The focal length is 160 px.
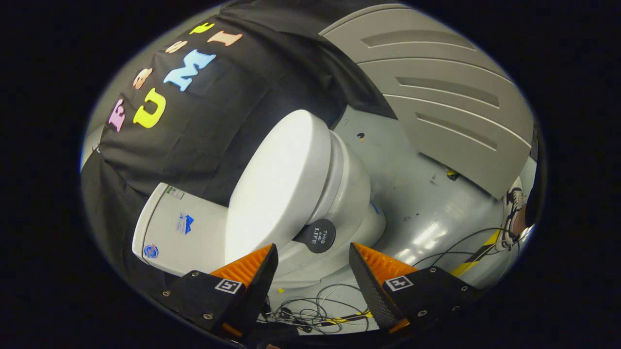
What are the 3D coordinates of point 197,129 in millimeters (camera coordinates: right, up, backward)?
(-657, 304, -649)

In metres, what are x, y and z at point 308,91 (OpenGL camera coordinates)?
(-0.035, 0.554, -0.762)

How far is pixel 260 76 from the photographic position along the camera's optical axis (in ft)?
2.105

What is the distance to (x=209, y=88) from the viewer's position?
55.9cm

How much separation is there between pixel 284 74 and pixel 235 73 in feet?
0.940

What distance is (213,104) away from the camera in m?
0.620

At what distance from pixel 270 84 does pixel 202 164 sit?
2.162ft

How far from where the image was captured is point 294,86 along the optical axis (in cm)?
72.8

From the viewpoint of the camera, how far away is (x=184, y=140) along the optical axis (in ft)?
2.070

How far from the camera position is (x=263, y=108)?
29.45 inches

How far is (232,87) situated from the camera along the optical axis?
619 mm

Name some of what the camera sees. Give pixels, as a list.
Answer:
- white toilet (339, 194)
- ribbed grey panel (437, 91)
- white tank (179, 228)
- grey floor (422, 203)
- round black sticker (318, 236)

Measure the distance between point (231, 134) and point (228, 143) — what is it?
0.196 ft

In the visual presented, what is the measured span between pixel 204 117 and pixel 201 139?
151mm

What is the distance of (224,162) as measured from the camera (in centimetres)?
81.7
